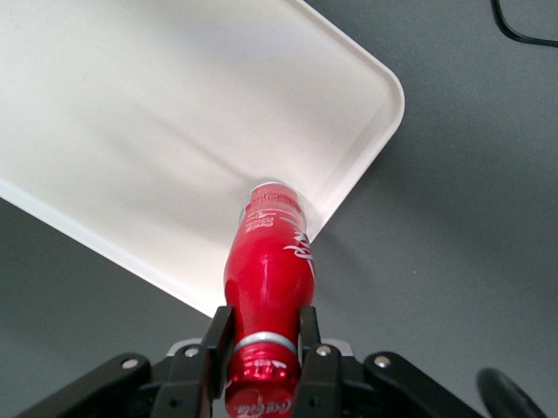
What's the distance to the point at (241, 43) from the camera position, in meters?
0.248 meters
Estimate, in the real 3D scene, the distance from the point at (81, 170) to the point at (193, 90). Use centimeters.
11.3 centimeters
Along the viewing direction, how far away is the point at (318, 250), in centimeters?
29.5 centimeters
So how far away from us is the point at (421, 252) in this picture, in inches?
11.7 inches
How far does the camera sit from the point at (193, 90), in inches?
10.1 inches
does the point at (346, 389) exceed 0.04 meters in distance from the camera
Yes
